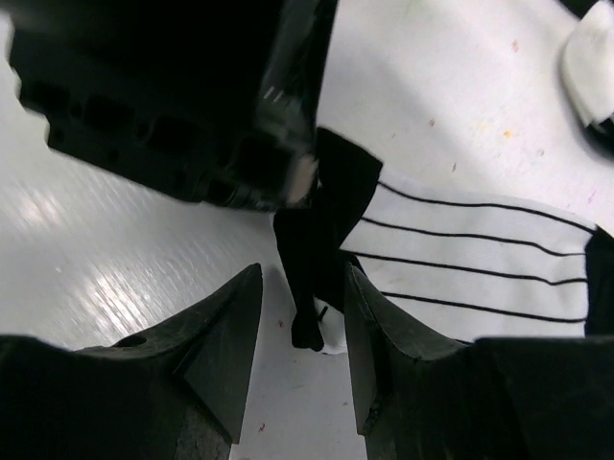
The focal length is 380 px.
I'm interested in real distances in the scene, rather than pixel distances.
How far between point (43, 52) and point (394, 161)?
0.478 ft

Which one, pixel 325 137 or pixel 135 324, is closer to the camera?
pixel 135 324

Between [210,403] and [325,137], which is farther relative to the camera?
[325,137]

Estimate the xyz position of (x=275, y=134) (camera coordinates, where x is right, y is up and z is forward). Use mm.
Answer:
(-7, 17, 68)

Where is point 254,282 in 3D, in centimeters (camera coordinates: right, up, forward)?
(-2.1, -1.9, 13.4)

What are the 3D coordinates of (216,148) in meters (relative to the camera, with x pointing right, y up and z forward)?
(-0.018, 0.014, 0.067)

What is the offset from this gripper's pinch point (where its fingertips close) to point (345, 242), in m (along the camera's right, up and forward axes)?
(0.020, 0.012, 0.027)

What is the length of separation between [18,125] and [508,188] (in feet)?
0.769

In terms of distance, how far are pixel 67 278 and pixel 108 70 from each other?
114 mm

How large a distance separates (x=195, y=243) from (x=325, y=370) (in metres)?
0.079

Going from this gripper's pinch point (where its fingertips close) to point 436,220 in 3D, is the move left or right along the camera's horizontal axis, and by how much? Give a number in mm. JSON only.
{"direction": "right", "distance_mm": 65}

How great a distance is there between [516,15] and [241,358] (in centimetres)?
24.1

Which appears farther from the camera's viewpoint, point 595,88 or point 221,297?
point 595,88

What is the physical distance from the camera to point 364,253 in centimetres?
17.7

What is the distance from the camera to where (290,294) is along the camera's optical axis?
168mm

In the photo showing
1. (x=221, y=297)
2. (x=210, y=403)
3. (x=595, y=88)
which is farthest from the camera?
(x=595, y=88)

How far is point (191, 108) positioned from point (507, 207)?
176 mm

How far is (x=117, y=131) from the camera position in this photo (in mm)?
81

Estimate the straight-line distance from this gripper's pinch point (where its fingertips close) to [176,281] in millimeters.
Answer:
56

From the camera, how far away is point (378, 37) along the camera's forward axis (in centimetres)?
20.1

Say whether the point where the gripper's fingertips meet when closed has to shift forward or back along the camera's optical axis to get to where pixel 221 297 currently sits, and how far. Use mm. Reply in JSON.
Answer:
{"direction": "back", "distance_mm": 43}

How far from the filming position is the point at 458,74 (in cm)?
20.5

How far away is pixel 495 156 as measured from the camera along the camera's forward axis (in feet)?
0.651

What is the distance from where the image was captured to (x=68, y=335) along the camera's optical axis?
15.1 cm

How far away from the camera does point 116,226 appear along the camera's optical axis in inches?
6.36

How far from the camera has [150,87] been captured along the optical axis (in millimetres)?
70

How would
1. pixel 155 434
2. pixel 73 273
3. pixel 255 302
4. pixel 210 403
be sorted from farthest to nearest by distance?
pixel 73 273 → pixel 255 302 → pixel 210 403 → pixel 155 434
